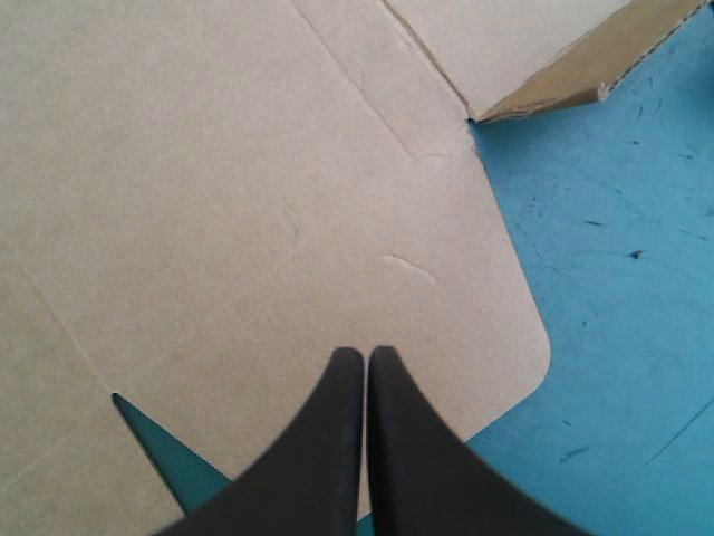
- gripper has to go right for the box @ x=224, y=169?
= No
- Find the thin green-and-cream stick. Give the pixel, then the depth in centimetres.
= No thin green-and-cream stick in view
